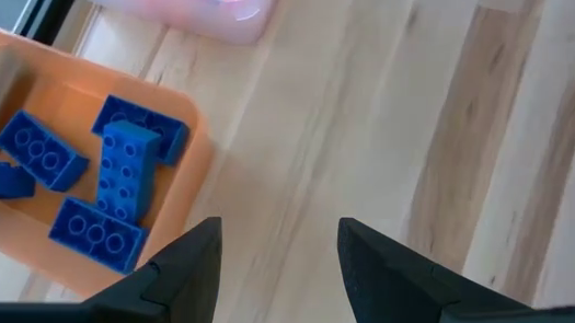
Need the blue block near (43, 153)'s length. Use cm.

6.8

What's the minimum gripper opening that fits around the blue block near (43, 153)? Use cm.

3.4

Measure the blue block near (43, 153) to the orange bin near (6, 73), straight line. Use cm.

7.6

